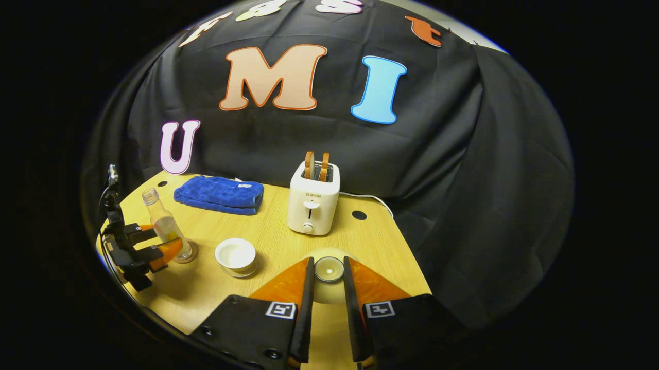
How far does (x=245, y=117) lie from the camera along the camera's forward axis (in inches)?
19.92

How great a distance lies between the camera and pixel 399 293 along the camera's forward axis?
7.8 centimetres

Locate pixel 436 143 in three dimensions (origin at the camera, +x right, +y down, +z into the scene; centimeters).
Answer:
(41.3, -20.4, 52.7)

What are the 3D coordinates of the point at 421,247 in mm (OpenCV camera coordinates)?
(471, 343, 716)

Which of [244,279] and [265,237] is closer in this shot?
[244,279]

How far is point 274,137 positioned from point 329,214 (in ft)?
1.26

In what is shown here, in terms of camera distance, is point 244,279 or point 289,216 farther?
point 289,216

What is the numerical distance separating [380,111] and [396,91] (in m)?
0.11

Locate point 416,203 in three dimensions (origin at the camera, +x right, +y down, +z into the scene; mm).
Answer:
(379, 71, 660)

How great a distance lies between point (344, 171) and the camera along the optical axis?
1.995 feet

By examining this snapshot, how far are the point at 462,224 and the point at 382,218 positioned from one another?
1.248 ft

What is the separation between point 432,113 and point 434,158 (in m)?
0.20

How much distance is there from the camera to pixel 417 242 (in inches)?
27.93

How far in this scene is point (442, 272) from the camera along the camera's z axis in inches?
22.11

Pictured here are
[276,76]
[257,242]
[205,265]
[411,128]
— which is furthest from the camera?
[411,128]

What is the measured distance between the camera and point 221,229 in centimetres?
38.0

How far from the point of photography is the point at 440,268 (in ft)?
1.90

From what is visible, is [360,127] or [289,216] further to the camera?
[360,127]

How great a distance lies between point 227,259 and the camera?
26.3 cm

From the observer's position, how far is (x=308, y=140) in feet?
1.86

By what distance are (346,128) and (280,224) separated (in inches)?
16.50

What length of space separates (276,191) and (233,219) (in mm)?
231

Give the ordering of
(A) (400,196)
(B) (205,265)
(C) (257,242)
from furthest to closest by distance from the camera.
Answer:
(A) (400,196) > (C) (257,242) > (B) (205,265)
